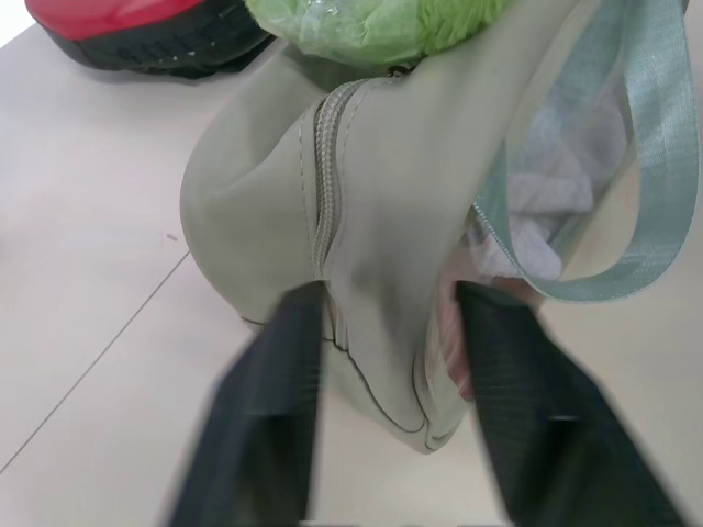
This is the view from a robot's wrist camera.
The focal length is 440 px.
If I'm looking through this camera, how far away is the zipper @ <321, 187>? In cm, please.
approximately 11.3 centimeters
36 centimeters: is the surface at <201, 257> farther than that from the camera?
no
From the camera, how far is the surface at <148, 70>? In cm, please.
approximately 40.0 centimeters
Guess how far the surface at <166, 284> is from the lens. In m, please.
approximately 0.283 meters
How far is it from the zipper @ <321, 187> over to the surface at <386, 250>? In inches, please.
approximately 1.0 inches
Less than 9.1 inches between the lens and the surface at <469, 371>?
yes
